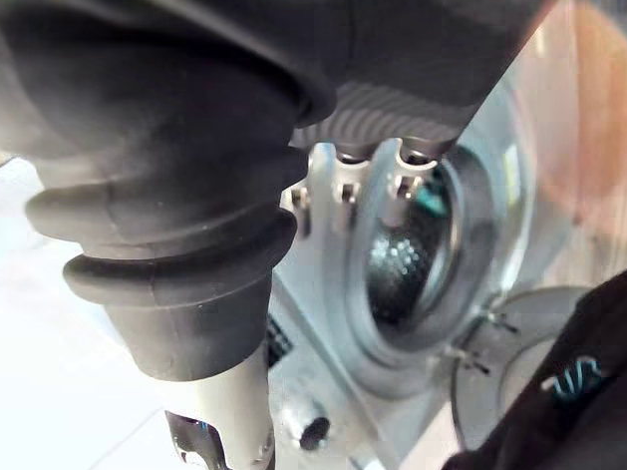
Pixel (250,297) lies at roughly 6.6 cm from the camera.
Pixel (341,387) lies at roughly 39.1 cm from the camera.
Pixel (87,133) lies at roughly 4.1 cm from the camera.
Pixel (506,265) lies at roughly 59.8 cm from the camera.
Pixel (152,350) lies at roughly 6.4 cm from the camera.
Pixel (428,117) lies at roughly 8.3 cm from the camera.
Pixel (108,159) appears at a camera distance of 4.3 cm.
